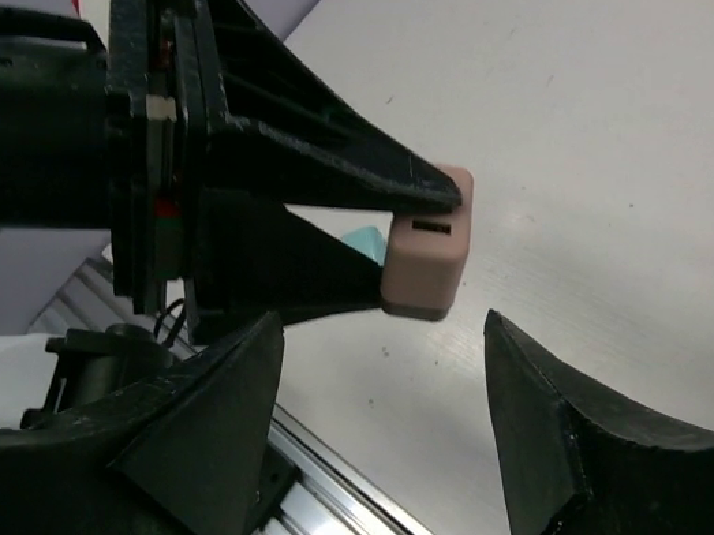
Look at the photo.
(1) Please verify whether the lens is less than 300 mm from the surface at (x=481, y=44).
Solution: nope
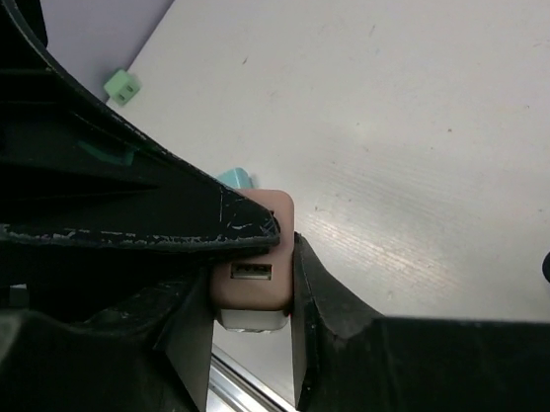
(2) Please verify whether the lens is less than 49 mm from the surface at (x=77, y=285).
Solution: nope
